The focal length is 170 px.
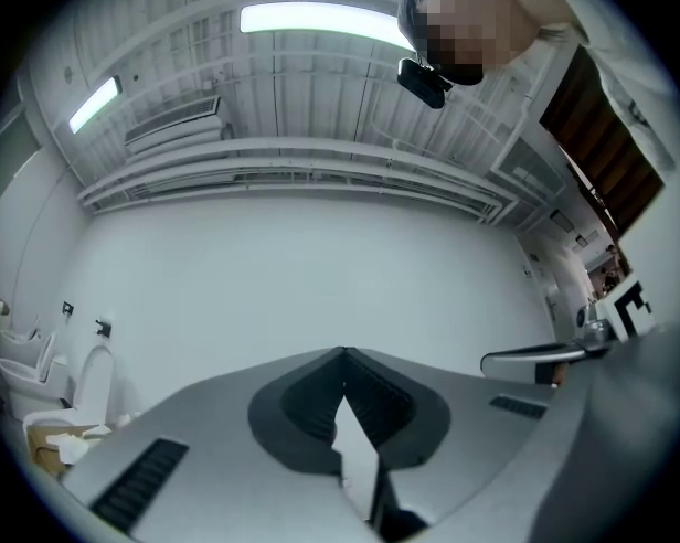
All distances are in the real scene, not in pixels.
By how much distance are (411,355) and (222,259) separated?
4.604 feet

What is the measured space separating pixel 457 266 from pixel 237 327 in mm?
1735

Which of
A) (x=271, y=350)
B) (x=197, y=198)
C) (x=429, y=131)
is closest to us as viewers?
(x=271, y=350)

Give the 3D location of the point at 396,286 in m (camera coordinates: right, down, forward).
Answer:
(0.396, 0.105, 1.126)

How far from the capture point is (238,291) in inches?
37.68

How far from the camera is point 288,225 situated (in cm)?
125.6

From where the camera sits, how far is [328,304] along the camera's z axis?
100.6cm

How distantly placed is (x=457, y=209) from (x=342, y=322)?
1.980 m

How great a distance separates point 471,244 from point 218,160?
2.558 m

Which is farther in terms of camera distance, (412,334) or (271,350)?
(412,334)

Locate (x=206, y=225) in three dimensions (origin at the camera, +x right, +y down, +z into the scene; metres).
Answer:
(-1.116, -0.381, 1.158)

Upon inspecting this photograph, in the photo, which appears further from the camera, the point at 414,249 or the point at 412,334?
the point at 414,249

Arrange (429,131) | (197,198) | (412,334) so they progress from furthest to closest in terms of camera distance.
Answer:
(197,198), (429,131), (412,334)

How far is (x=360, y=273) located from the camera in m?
1.137

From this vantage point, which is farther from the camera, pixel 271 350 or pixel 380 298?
pixel 380 298

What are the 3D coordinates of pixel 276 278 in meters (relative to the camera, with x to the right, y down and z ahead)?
(-0.409, 0.047, 1.037)

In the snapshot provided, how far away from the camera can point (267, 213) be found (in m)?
1.292

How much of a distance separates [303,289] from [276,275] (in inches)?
7.98

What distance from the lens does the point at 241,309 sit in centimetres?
90.9

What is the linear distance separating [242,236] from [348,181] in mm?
999

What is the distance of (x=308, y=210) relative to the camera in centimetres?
136.2

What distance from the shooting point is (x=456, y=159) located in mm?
1367

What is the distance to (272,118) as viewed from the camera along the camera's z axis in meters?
1.062
